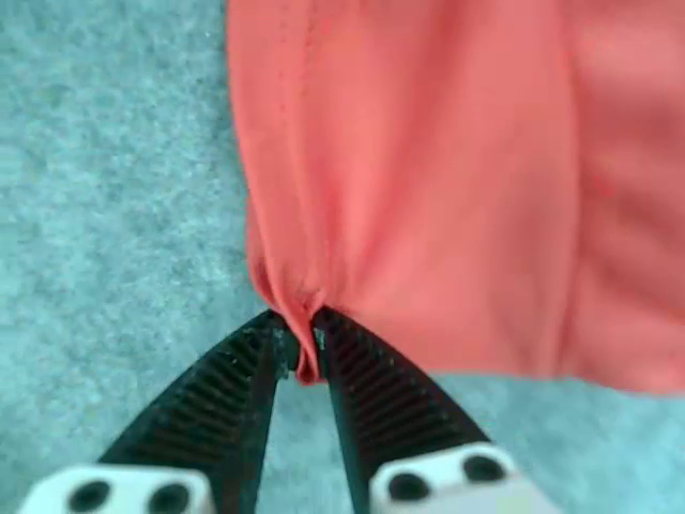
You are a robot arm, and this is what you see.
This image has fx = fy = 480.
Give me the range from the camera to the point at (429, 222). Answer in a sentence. The depth at the point at (429, 222) is 12.4cm.
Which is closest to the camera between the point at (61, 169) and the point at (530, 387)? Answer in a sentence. Comparing the point at (61, 169) and the point at (530, 387), the smaller distance from the camera belongs to the point at (61, 169).
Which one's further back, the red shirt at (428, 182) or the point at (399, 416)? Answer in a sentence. Of the two, the red shirt at (428, 182) and the point at (399, 416), the farther is the red shirt at (428, 182).
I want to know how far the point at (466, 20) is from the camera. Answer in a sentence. Looking through the camera, the point at (466, 20) is about 10.6cm away.
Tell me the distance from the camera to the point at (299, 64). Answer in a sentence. From where the picture was taken, the point at (299, 64) is about 10.7cm away.
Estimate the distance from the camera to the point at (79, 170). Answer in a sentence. The depth at the point at (79, 170) is 11.8cm.
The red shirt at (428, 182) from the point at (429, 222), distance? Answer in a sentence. Between the red shirt at (428, 182) and the point at (429, 222), the distance is 1.0cm.
